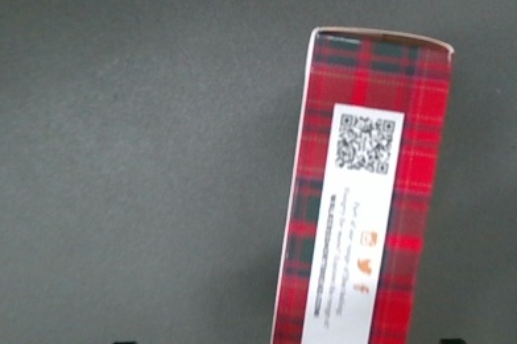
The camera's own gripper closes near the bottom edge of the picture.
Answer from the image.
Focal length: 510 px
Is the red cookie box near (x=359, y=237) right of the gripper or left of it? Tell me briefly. Right for the red cookie box near (x=359, y=237).
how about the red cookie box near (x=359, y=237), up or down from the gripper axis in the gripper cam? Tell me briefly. The answer is up.
